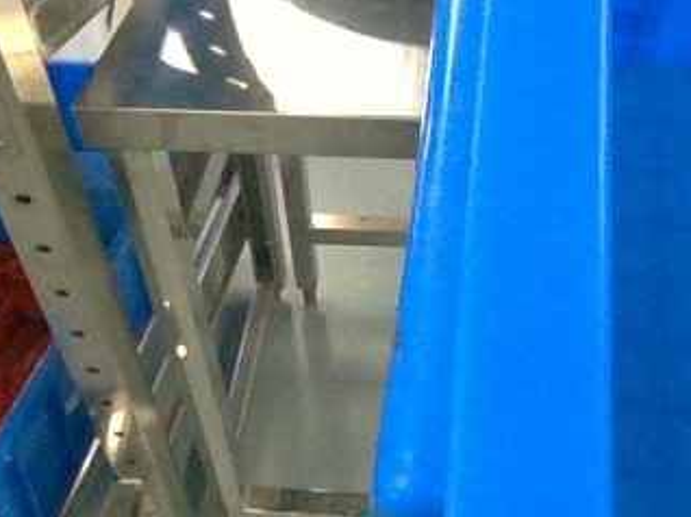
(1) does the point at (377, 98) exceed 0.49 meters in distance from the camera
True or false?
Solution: True
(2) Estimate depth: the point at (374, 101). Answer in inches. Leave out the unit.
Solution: 28.3
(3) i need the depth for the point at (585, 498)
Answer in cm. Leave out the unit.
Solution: 7.2
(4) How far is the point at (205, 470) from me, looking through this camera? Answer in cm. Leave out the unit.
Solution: 103.6
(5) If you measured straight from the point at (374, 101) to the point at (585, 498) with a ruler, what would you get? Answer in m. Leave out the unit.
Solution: 0.662
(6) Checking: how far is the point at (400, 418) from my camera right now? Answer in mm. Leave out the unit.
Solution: 86
